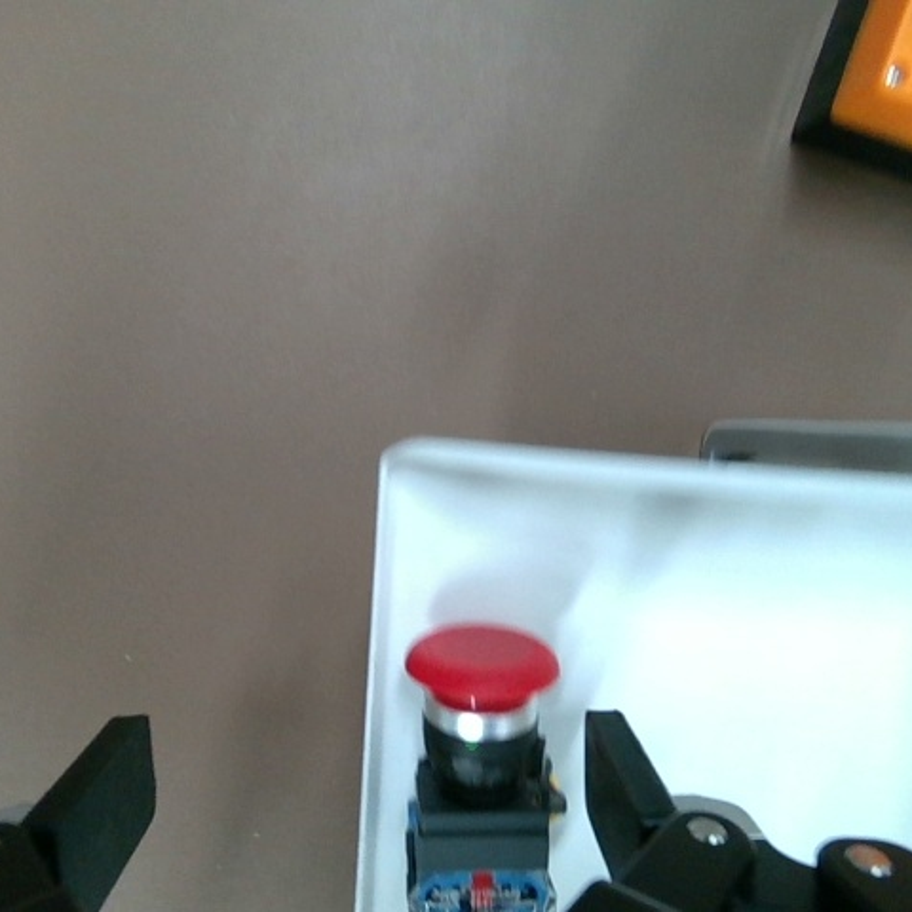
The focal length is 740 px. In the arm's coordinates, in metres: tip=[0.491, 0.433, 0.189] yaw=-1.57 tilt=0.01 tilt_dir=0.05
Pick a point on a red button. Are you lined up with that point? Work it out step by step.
Red button: at (477, 665)
Where the gripper would land: (376, 656)
Gap right in the picture: about 0.026 m
Gap up in the picture: about 0.008 m
Picture right, in the arm's axes = (cos(yaw), sin(yaw)) = (cos(-1.57), sin(-1.57)) = (0.001, -1.000)
Picture up, in the arm's axes = (-sin(yaw), cos(yaw)) = (1.000, 0.001)
Move = gap right * picture right + gap up * picture up = 0.026 * (0.001, -1.000) + 0.008 * (1.000, 0.001) = (0.008, -0.026) m
Target = tip + move = (0.491, 0.433) + (0.008, -0.026) = (0.499, 0.407) m
Length of the move = sqrt(0.008^2 + (-0.026)^2) = 0.027 m
Lined up (within 0.02 m)? 0.027 >= 0.02, so no
